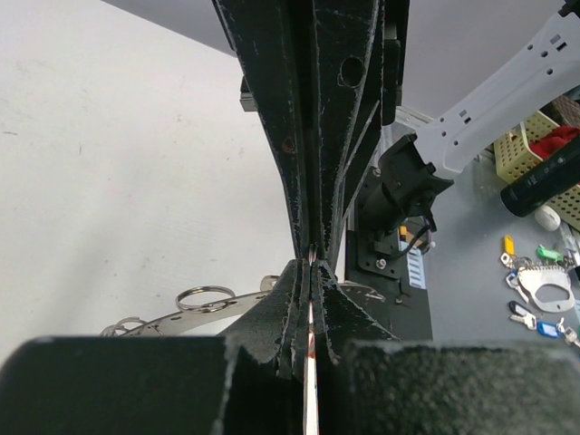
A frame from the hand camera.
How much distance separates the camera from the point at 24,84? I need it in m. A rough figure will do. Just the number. 0.48
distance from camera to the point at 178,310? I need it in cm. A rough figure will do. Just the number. 41
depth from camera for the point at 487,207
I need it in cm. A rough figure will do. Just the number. 72
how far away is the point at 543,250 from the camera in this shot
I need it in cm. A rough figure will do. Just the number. 71
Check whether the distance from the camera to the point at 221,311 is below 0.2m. No
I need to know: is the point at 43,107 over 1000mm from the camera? No
